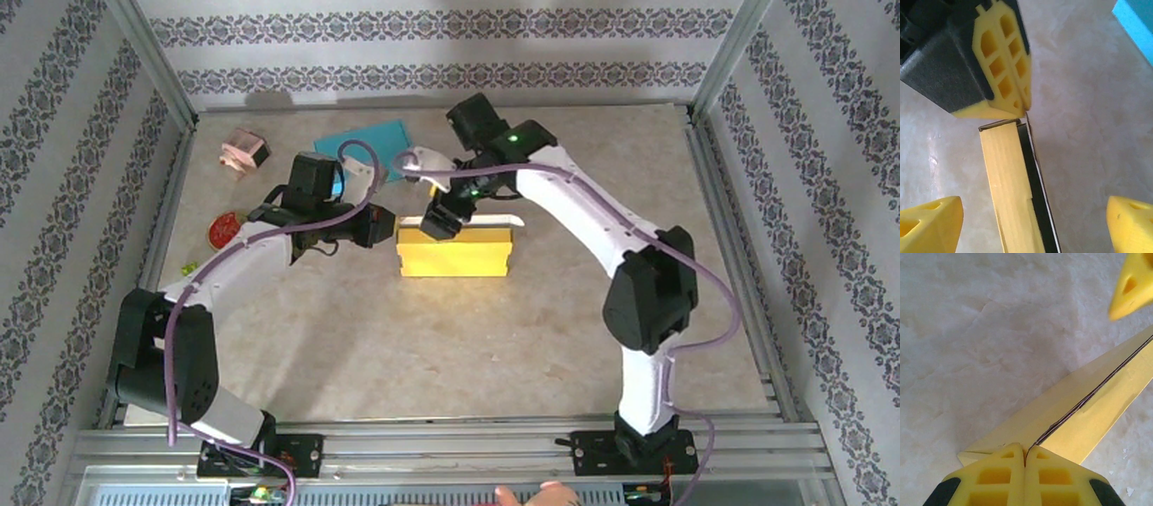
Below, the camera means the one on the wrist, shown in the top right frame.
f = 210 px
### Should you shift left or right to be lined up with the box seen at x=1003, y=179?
left

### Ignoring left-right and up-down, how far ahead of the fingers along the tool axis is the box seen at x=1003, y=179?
4.4 cm

